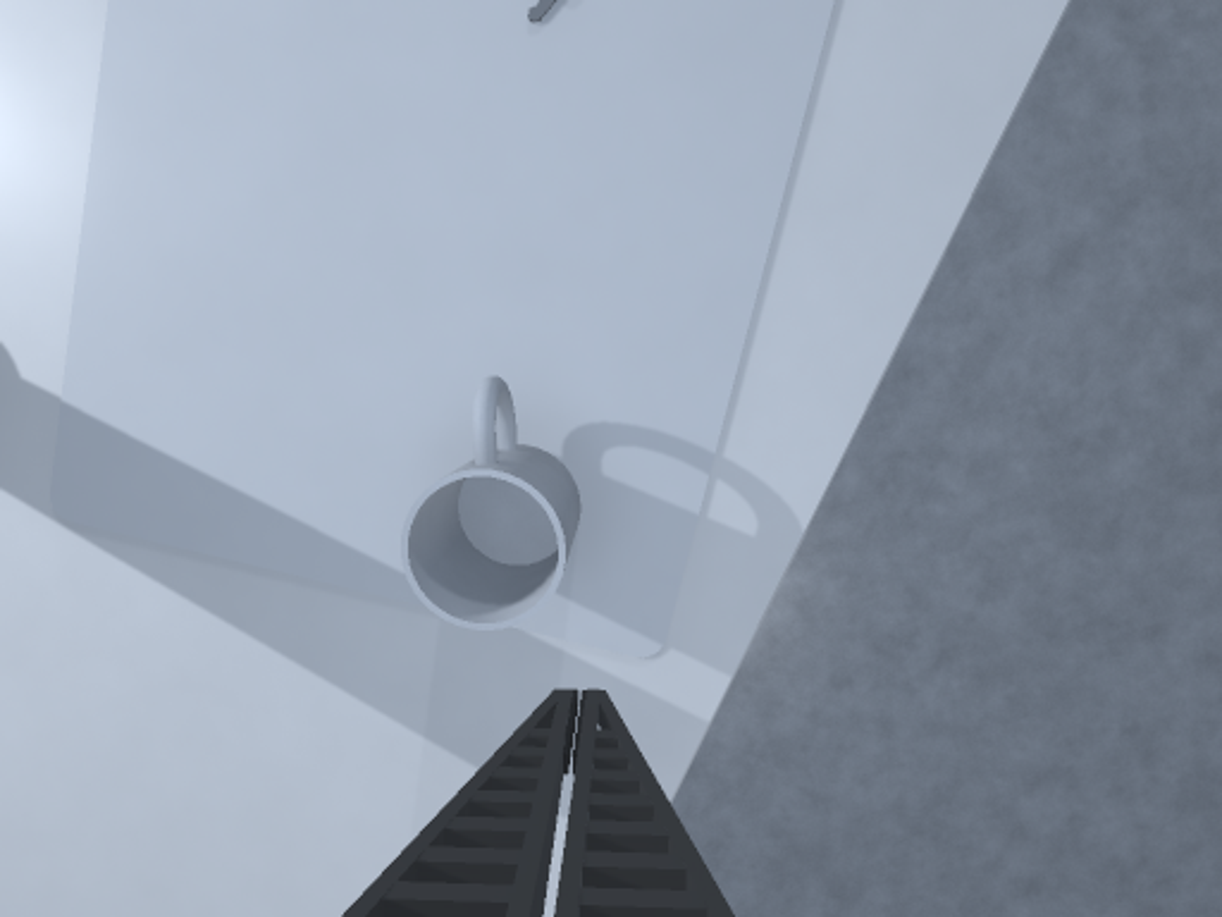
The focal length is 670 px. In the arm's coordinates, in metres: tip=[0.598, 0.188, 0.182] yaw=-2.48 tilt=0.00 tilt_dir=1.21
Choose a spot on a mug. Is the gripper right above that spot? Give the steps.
Mug: at (492, 526)
Spot straight below the gripper: (608, 510)
Error right in the image ≈ -0.062 m
Error up in the image ≈ -0.009 m
Image right, in the arm's axes = (cos(yaw), sin(yaw)) = (cos(-2.48), sin(-2.48)) = (-0.789, -0.614)
Image up, in the arm's axes = (-sin(yaw), cos(yaw)) = (0.614, -0.789)
Move = error right * image right + error up * image up = -0.062 * (-0.789, -0.614) + (-0.009) * (0.614, -0.789) = (0.043, 0.045) m
New position = tip + move = (0.598, 0.188) + (0.043, 0.045) = (0.641, 0.233) m
Distance to move = sqrt(0.043^2 + 0.045^2) = 0.062 m
Lined up (within 0.02 m)? 0.062 >= 0.02, so no
